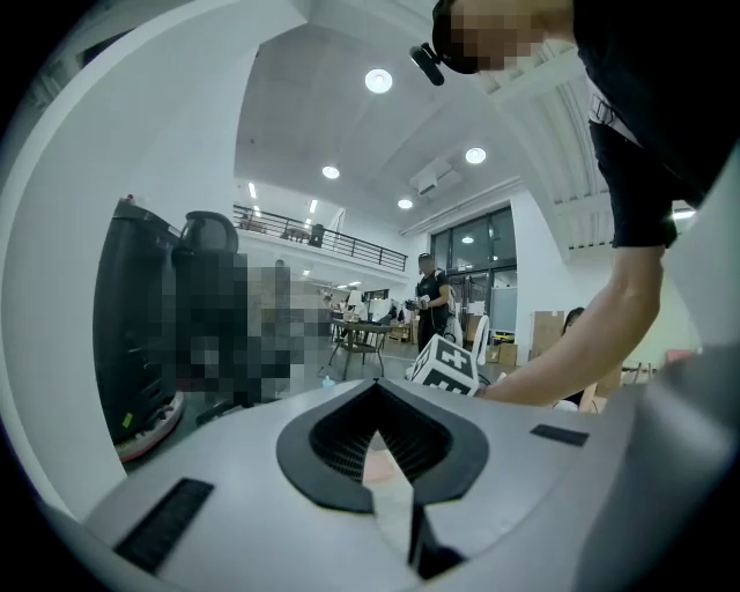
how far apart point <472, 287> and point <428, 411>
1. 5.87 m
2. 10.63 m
1

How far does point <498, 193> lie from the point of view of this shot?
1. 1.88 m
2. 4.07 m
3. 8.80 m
2

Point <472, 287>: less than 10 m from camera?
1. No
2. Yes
2

